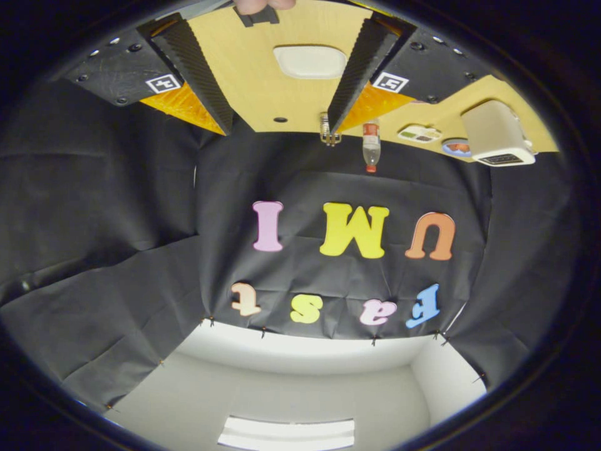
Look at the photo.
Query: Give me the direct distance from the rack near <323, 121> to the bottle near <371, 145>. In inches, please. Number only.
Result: 7.7
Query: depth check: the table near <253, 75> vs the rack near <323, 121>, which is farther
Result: rack
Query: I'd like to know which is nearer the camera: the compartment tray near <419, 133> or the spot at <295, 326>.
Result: compartment tray near <419, 133>
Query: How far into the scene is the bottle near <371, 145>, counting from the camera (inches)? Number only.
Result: 23.8
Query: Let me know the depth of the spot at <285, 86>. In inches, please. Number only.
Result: 16.4
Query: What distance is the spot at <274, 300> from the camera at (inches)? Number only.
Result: 46.4
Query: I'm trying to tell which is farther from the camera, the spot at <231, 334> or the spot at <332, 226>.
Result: spot at <231, 334>
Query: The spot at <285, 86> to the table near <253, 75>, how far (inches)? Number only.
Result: 4.0
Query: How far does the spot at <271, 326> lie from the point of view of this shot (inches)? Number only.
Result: 48.3
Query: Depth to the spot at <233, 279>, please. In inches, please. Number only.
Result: 45.2
